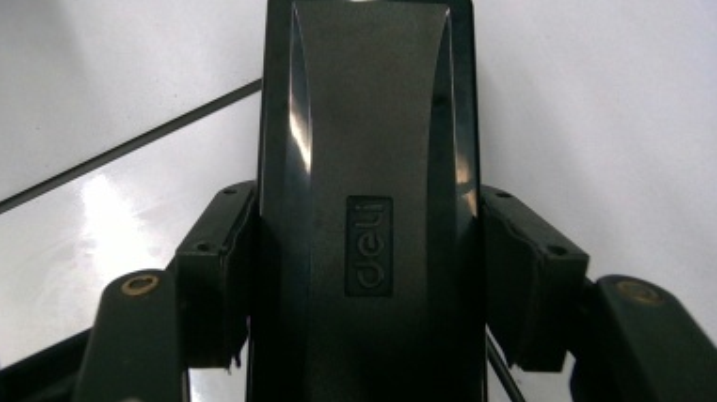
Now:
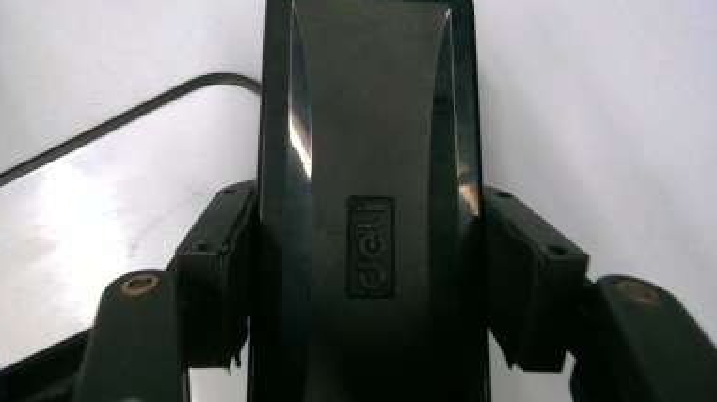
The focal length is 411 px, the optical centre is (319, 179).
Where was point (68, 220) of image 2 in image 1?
[149, 207]
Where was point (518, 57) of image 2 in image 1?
[591, 62]
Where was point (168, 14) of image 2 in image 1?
[245, 10]
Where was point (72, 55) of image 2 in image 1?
[153, 48]
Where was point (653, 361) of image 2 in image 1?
on the gripper
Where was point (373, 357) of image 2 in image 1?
moved
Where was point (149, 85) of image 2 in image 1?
[227, 79]
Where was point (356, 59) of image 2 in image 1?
moved
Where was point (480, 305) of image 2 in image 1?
on the gripper
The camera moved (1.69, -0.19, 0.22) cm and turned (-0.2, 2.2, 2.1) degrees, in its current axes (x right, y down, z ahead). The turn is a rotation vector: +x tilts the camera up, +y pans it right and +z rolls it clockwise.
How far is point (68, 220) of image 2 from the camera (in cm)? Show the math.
Same point in image 1: (149, 207)
Lens distortion: small
With the camera's turn undone = (149, 207) rotated by (0.2, -2.2, -2.1) degrees = (131, 213)
Shift in x = 131 - 68 = 63 px
Pixels from centre = 131 - 319 = -188 px
Depth = (focal length * move right - pixels from centre * move ahead) / shift = (411 * 1.69 - (-188) * 0.22) / 63 = (694.59 - (-41.36)) / 63 = 735.95 / 63 = 11.7 cm
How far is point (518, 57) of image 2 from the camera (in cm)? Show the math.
Same point in image 1: (591, 62)
Lens distortion: small
With the camera's turn undone = (591, 62) rotated by (0.2, -2.2, -2.1) degrees = (565, 54)
Shift in x = 565 - 518 = 47 px
Pixels from centre = 565 - 319 = 246 px
Depth = (focal length * move right - pixels from centre * move ahead) / shift = (411 * 1.69 - 246 * 0.22) / 47 = (694.59 - 54.12) / 47 = 640.47 / 47 = 13.6 cm
